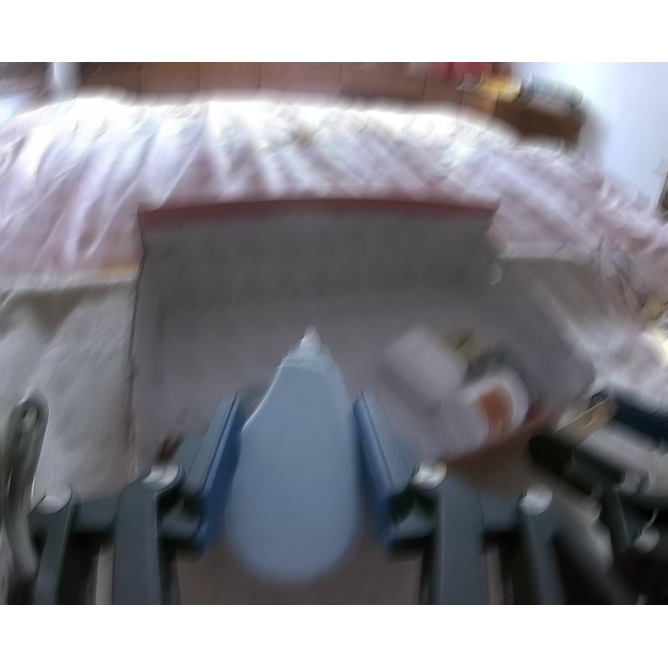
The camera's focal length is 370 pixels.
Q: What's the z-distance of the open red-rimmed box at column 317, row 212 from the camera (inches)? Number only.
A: 9
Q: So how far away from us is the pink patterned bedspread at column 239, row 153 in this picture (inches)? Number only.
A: 16
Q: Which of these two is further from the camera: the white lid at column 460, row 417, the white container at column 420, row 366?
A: white container
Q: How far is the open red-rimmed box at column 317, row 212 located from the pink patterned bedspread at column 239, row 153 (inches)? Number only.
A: 10
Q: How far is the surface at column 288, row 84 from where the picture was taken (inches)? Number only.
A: 74
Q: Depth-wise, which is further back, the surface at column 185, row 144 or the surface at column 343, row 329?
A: surface at column 185, row 144
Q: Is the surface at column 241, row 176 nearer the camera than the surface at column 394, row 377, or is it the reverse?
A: surface at column 394, row 377
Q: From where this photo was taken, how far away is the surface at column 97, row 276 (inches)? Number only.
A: 10
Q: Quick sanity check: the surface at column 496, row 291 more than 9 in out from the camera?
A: Yes.
